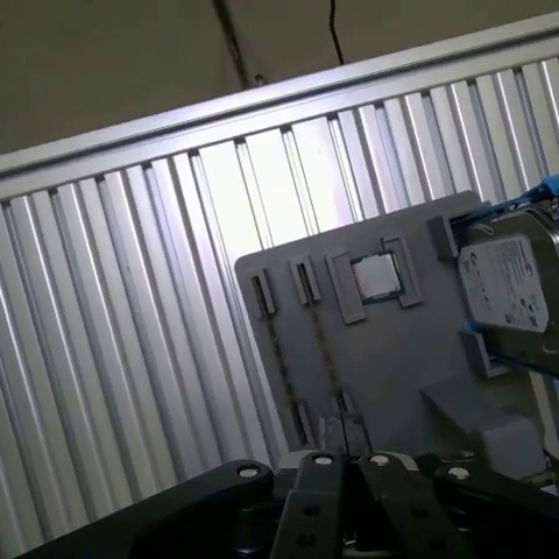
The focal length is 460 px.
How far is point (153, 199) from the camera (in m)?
0.376
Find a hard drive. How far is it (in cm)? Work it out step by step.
Pixel: (536, 285)
Edges: (520, 199), (556, 375)
Span in pixels = sqrt((556 - 520)**2 + (375 - 199)**2) = 180 px
True span ~ 10.4 cm
Depth = focal length * true span / span in pixels = 460 * 10.4 / 180 = 26.6 cm
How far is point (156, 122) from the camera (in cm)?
37.2
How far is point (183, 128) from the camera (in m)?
0.376
